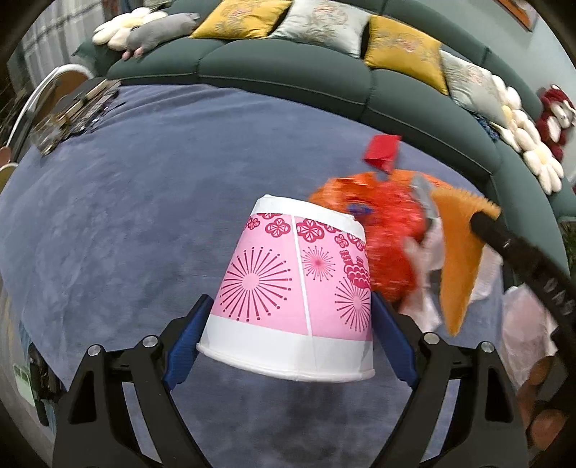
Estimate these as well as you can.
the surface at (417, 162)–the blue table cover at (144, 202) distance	452 mm
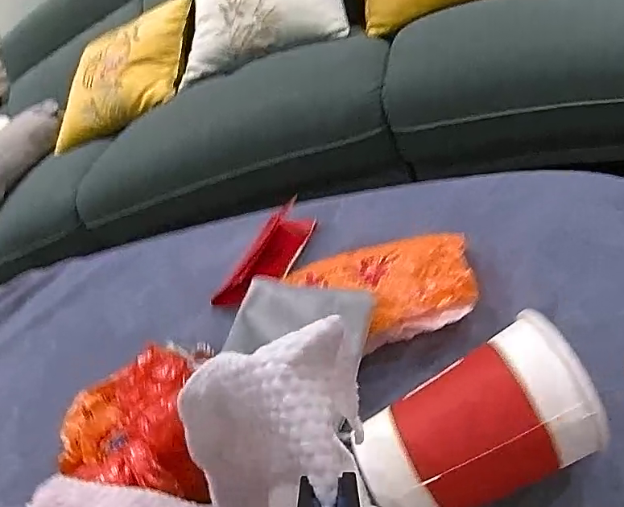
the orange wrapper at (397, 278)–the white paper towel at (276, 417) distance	151 mm
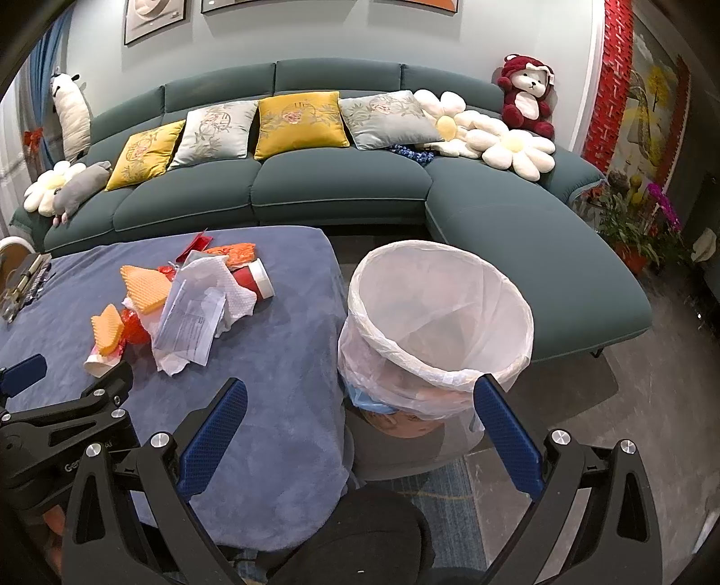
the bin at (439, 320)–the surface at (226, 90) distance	1616 mm
